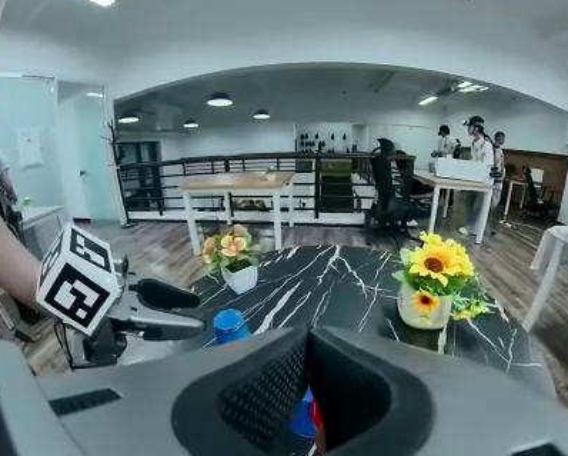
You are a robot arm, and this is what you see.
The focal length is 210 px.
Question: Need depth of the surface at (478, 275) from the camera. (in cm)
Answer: 157.7cm

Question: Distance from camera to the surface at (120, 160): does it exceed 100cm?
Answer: yes

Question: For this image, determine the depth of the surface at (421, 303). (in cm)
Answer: 27.3cm

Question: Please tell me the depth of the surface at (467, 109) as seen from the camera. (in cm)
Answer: 398.7cm

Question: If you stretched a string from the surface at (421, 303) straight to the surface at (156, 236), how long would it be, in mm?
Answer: 3295mm

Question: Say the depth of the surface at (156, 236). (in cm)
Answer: 287.6cm

